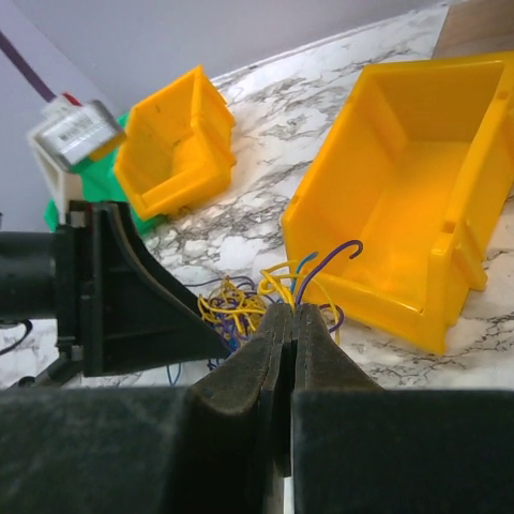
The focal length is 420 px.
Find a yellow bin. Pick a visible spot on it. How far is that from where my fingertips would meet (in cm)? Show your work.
Where the fingertips would meet: pixel (296, 315), depth ≈ 14.9 cm
Yellow bin: pixel (411, 176), depth ≈ 34.6 cm
Forward = object depth - fingertip depth = 34.6 - 14.9 = 19.7 cm
Right of the fingertips ≈ 8.7 cm
Down from the fingertips ≈ -8.8 cm
Total distance = √(forward² + right² + down²) = √(19.7² + 8.7² + (-8.8)²) = 23.3 cm
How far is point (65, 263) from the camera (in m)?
0.227
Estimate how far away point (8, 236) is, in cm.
24.0
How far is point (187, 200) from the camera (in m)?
0.503
